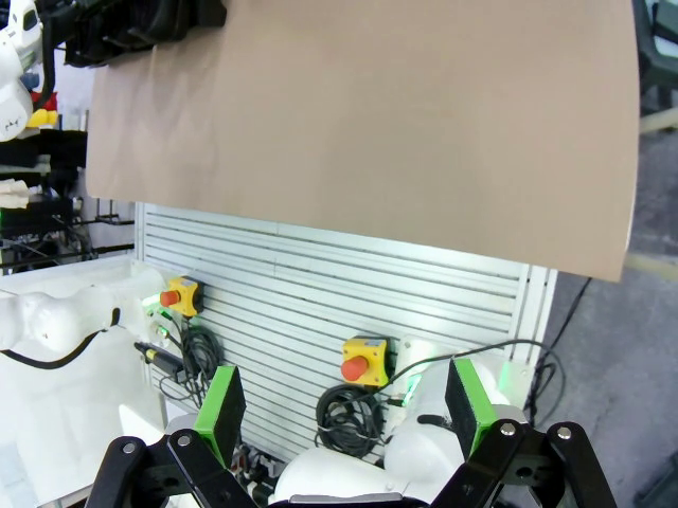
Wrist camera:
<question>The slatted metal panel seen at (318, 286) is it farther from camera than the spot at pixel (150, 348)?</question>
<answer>No.</answer>
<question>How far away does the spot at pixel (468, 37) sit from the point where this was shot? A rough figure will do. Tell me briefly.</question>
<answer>The spot at pixel (468, 37) sits about 43 centimetres away.</answer>
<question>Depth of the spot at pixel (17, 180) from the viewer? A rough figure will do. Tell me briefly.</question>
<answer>About 143 centimetres from the camera.</answer>
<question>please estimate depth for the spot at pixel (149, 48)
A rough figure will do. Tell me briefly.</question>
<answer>It's 70 centimetres away.</answer>
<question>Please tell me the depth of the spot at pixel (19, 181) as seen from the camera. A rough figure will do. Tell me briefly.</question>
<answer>Maybe 142 centimetres.</answer>
